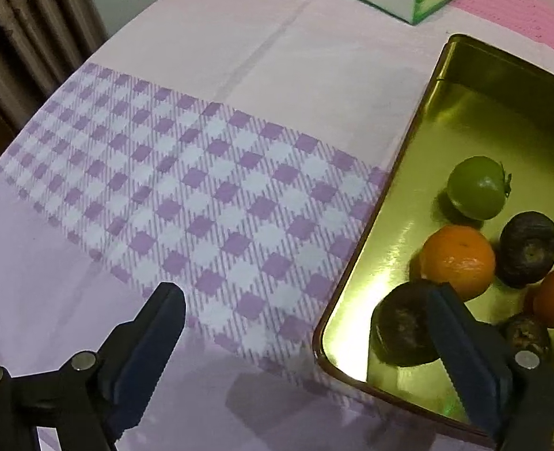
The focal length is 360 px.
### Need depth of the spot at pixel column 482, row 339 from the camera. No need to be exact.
8 cm

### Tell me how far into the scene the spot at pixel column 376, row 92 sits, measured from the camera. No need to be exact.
24 cm

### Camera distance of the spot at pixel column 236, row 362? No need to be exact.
17 cm

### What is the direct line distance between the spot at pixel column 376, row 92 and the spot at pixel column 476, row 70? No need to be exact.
8 cm

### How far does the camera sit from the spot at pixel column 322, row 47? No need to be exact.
27 cm

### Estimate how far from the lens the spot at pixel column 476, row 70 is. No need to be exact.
22 cm

